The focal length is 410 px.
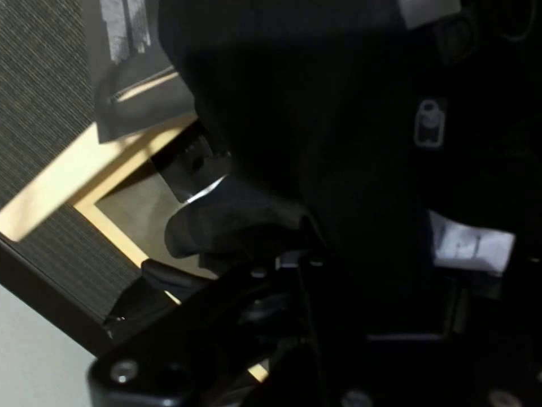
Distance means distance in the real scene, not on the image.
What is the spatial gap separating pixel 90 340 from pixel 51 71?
0.742m

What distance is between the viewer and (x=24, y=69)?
879 millimetres

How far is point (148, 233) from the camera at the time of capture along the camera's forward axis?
11.07 inches

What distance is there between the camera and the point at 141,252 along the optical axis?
0.268 m

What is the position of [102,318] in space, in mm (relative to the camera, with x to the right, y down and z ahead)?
(-509, 347, 1233)

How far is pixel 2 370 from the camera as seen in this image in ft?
3.029

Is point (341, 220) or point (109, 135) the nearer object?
point (341, 220)

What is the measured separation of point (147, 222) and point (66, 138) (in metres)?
0.790

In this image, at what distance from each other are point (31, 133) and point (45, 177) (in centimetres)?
87.6

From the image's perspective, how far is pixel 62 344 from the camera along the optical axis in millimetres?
1094

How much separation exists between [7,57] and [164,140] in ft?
2.838

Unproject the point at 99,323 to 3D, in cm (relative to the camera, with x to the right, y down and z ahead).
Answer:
(-51.6, 36.0, 122.9)

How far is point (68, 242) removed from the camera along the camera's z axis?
1104 millimetres

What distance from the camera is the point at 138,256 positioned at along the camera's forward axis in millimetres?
269

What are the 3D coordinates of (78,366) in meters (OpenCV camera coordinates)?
(-0.513, 0.432, 1.084)

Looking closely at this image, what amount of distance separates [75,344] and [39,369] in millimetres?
135

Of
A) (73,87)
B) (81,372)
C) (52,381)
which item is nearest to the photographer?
(73,87)

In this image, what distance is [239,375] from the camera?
11.2cm

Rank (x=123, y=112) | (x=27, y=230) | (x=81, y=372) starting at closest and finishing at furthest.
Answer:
(x=123, y=112) < (x=27, y=230) < (x=81, y=372)

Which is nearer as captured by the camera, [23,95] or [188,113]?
[188,113]

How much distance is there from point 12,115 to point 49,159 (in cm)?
12.5

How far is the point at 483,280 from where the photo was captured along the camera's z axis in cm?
11.6

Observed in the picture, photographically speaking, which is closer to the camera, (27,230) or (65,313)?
(27,230)
